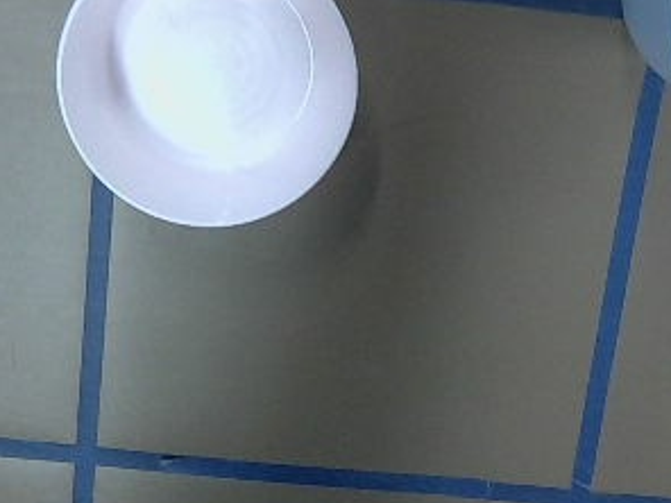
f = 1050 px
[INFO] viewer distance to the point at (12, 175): 47.2 centimetres.
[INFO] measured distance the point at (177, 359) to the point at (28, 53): 15.8 centimetres.
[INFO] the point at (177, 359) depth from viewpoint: 50.2 centimetres.
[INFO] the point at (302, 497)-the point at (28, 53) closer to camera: The point at (28, 53).
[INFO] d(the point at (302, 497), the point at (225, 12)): 23.9 centimetres.
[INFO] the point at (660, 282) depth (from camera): 49.3 centimetres.
